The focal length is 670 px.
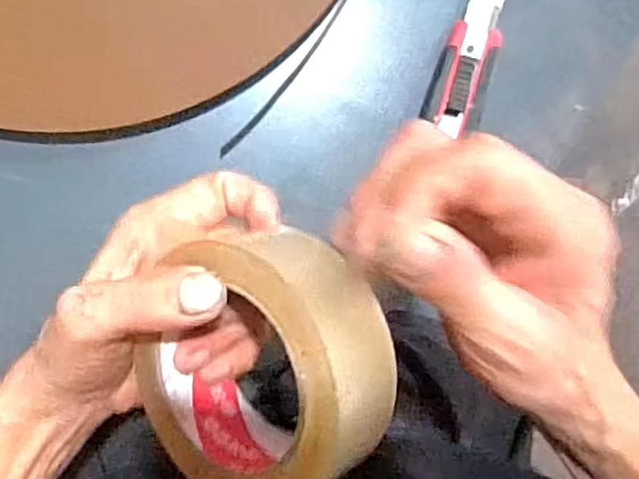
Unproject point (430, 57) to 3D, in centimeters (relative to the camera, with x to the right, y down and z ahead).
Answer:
(6.6, -11.0, 41.2)

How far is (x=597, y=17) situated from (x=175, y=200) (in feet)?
0.959

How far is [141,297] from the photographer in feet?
0.810

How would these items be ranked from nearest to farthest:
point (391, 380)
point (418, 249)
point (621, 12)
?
point (418, 249)
point (391, 380)
point (621, 12)

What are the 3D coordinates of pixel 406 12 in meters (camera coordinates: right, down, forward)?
(0.052, -0.139, 0.414)

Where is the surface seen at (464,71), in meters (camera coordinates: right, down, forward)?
(0.085, -0.100, 0.407)

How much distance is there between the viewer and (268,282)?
0.774 feet

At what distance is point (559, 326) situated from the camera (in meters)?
0.235

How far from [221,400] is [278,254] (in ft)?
0.323

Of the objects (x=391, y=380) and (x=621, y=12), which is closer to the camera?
(x=391, y=380)

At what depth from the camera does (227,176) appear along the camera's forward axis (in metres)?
0.301

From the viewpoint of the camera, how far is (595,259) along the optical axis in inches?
9.15

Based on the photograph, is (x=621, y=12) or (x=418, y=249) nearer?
(x=418, y=249)

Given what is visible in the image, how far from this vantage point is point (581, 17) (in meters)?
0.423

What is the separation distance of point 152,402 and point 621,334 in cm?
142.1

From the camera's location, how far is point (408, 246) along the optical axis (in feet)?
0.704

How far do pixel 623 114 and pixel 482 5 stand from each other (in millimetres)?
1253

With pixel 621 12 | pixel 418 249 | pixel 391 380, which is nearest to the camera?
pixel 418 249

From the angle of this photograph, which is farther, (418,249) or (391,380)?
(391,380)

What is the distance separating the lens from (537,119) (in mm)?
420

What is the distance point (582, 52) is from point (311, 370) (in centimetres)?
30.1

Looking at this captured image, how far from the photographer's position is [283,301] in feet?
0.764

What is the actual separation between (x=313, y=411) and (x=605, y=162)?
139.1 cm
